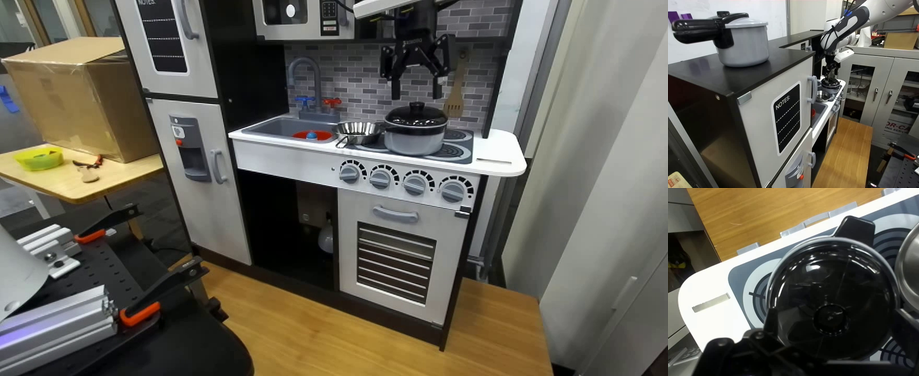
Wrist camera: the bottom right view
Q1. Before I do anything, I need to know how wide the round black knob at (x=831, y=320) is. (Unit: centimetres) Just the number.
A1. 2.6

